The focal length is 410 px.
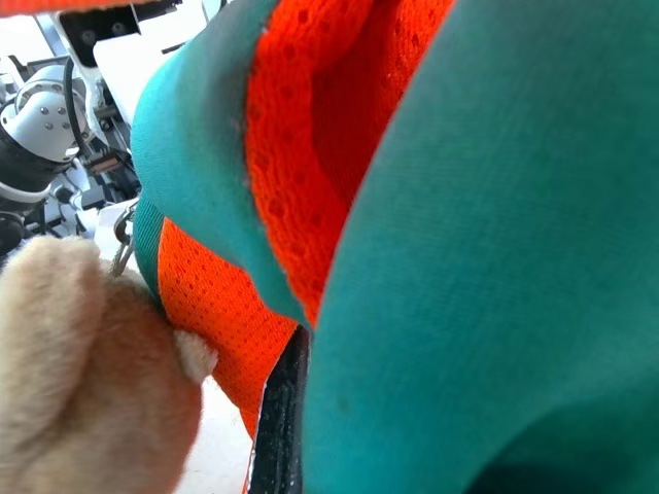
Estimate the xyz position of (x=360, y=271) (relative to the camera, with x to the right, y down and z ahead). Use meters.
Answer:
(0.005, 0.004, 0.060)

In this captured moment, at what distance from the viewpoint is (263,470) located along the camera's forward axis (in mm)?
65

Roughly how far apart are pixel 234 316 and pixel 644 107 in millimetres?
90

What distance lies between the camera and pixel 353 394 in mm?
57

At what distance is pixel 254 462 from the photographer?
67 mm

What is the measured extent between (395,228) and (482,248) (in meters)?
0.012

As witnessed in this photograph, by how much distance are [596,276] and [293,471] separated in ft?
0.172

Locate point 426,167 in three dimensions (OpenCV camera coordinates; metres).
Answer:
(0.014, -0.011, 0.055)

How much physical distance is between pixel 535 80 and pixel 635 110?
0.48 inches

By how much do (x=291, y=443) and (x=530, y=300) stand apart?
0.043m

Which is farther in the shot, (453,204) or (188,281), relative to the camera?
(188,281)

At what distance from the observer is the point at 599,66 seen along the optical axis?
4.9 centimetres

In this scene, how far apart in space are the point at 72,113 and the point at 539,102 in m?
0.296

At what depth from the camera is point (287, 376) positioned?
0.232 feet

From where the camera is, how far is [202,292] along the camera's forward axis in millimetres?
102

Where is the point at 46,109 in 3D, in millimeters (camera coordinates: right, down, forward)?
(-190, -94, 275)

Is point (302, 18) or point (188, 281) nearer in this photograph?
point (302, 18)

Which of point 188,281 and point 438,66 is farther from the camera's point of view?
point 188,281

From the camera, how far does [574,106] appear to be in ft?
0.162

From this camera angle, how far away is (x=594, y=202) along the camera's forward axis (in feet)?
0.166

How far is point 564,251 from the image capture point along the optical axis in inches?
2.03
